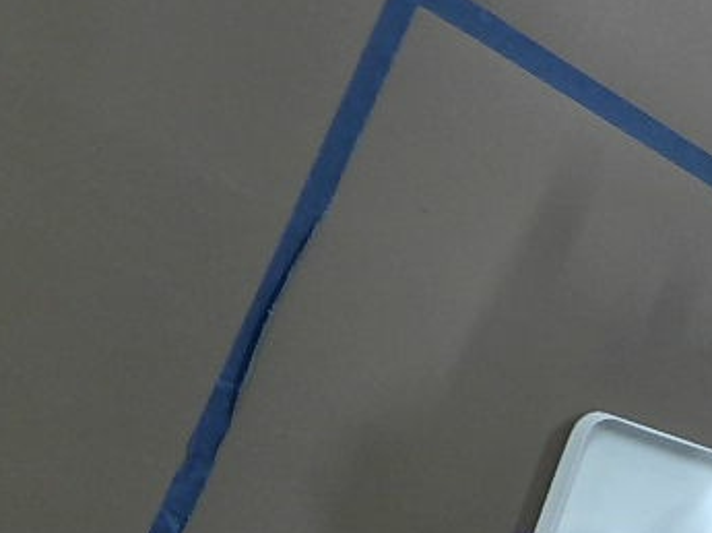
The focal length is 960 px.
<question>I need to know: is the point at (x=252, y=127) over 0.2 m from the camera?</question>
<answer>yes</answer>
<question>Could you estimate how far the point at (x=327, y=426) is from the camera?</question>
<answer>0.311 m</answer>
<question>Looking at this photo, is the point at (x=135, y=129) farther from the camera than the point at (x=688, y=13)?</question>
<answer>no</answer>
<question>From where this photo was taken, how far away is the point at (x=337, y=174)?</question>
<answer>0.303 m</answer>
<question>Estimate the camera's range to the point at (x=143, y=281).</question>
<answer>0.288 m</answer>
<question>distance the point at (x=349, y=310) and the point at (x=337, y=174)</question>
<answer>0.043 m</answer>
